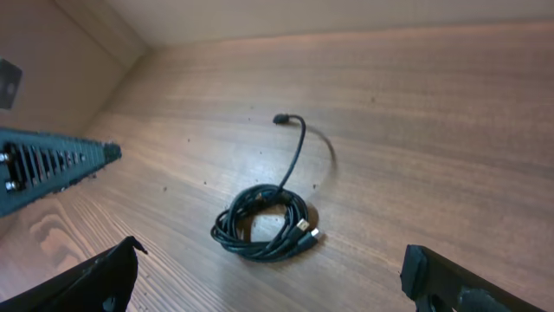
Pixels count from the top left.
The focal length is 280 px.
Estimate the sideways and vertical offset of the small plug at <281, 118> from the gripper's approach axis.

The sideways and vertical offset from the gripper's axis to the small plug at <281, 118> is 11 millimetres right and 74 millimetres down.

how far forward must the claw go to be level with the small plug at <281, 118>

Moving straight along its axis, the tool tip reaches the level of the small plug at <281, 118> after 403 millimetres.

